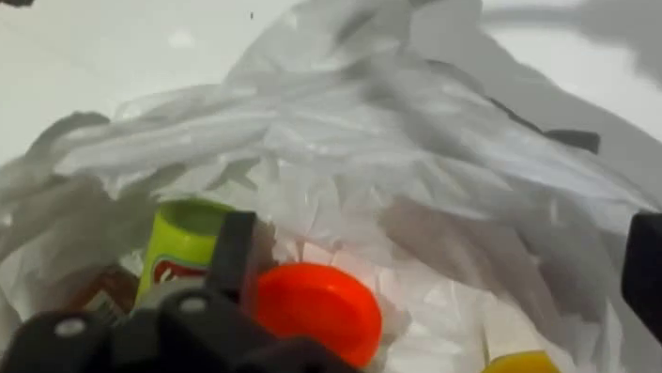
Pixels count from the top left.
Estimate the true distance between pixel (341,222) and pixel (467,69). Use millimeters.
67 mm.
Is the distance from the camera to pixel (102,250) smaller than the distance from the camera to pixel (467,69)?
No.
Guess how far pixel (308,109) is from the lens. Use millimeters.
214 mm.
